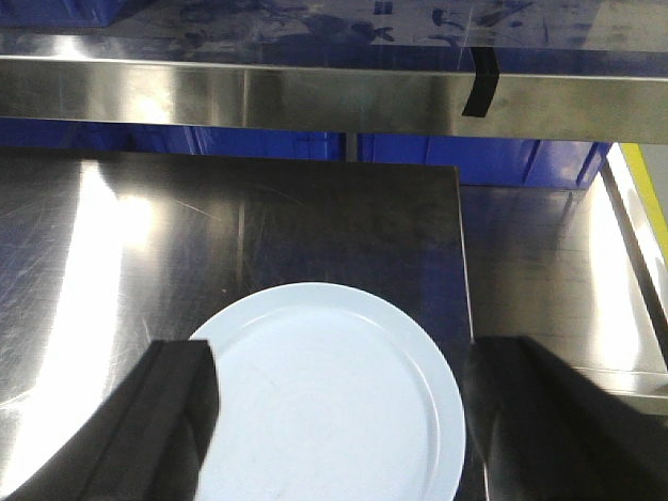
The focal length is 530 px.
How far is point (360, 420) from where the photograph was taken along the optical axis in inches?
12.96

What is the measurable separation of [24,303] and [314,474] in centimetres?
24.4

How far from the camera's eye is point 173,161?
0.488m

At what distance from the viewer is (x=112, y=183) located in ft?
1.540

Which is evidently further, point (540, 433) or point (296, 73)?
point (296, 73)

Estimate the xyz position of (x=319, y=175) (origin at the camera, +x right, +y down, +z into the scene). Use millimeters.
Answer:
(-13, -68, 476)

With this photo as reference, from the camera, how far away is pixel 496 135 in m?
0.436

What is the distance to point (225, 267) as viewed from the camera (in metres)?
0.409

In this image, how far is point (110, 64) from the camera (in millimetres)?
416

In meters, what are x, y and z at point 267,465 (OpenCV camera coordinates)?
(-0.039, 0.124, 0.313)

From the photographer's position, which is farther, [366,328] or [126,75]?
[126,75]

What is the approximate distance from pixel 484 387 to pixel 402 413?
244 mm

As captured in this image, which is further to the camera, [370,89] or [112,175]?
[112,175]

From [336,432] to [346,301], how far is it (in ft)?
0.287

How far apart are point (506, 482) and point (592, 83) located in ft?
1.263

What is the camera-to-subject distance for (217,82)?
0.421m

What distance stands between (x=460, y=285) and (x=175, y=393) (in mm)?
331

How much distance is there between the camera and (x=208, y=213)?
1.465ft

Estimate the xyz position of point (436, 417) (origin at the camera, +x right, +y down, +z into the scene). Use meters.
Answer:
(0.062, 0.100, 0.324)

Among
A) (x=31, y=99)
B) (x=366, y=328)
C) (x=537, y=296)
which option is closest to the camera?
(x=366, y=328)

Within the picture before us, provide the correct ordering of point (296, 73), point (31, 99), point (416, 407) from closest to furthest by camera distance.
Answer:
point (416, 407) < point (296, 73) < point (31, 99)

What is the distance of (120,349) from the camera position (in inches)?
14.35

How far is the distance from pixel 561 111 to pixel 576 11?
147mm
